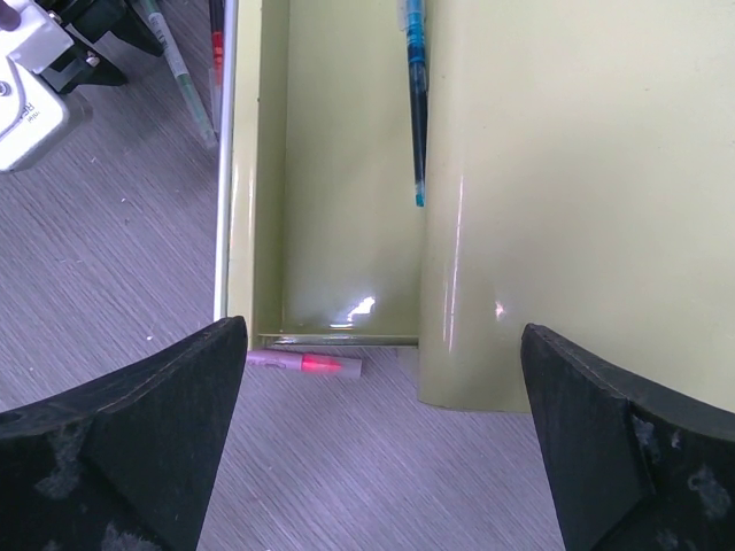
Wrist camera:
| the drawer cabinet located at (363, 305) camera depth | 256 millimeters |
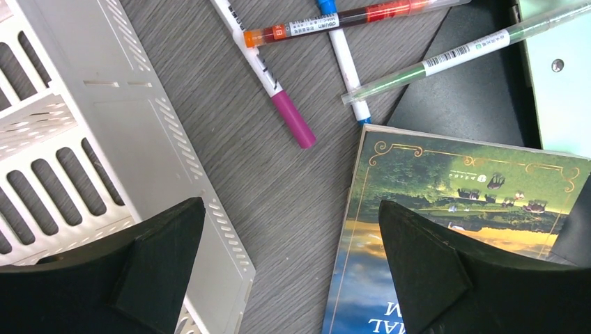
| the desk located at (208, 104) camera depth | 217 millimeters |
